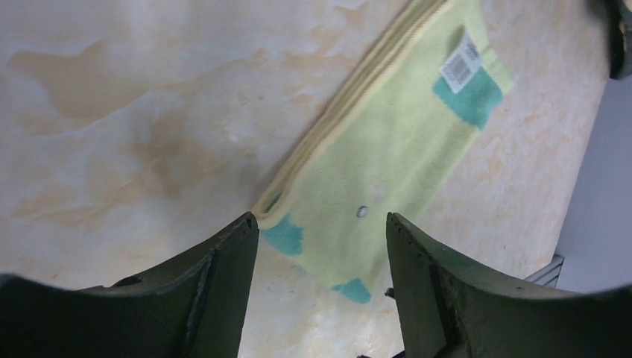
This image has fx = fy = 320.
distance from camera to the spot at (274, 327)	9 inches
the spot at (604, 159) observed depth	26 inches
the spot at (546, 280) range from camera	27 inches
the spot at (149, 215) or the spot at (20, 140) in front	the spot at (20, 140)
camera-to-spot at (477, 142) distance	13 inches
